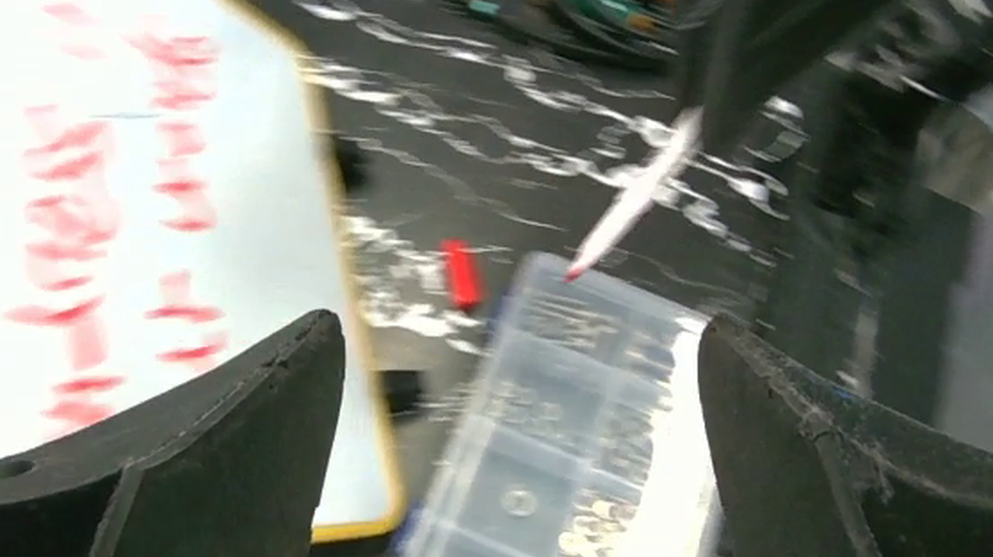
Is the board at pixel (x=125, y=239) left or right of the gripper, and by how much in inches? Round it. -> Left 6 in
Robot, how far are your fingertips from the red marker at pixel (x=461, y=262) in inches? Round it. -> About 12 in
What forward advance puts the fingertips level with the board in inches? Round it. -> About 4 in
